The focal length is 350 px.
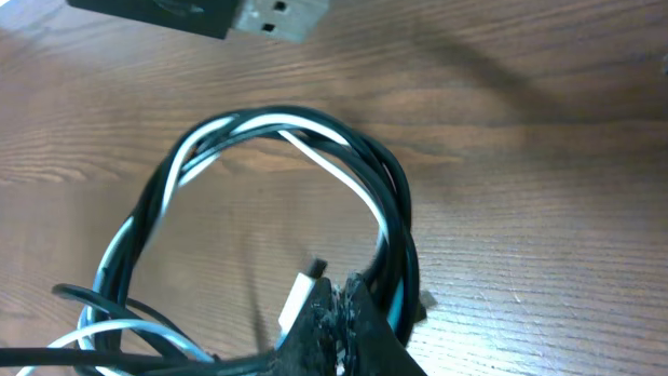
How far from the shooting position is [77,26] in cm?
50.1

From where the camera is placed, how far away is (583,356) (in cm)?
18.1

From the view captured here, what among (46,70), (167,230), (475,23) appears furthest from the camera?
(46,70)

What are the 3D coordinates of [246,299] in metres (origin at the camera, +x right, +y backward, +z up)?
(-0.073, -0.292, -0.093)

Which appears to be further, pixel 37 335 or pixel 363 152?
pixel 37 335

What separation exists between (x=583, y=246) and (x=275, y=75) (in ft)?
0.83

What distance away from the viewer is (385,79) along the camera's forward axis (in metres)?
0.25

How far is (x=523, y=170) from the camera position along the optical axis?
0.668 feet

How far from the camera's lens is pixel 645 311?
0.562 feet

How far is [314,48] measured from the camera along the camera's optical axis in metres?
0.29

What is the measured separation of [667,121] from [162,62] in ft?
1.42

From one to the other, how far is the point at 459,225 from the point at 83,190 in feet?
1.48

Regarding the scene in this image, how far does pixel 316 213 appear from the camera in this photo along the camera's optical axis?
26.8cm

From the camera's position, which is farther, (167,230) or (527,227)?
(167,230)

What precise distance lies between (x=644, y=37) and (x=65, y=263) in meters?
0.59

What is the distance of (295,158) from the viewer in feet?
0.93

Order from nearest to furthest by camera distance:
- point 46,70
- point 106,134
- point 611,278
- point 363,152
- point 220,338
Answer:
1. point 363,152
2. point 611,278
3. point 220,338
4. point 106,134
5. point 46,70

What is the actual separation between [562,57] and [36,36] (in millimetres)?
743

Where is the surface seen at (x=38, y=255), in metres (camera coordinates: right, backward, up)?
(-0.409, -0.477, -0.093)

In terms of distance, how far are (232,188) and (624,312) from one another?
11.04 inches

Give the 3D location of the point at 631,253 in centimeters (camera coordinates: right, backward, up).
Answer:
(15.0, -17.6, -3.3)

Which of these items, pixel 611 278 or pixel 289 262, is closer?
pixel 611 278

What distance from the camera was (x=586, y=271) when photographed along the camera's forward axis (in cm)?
18.4
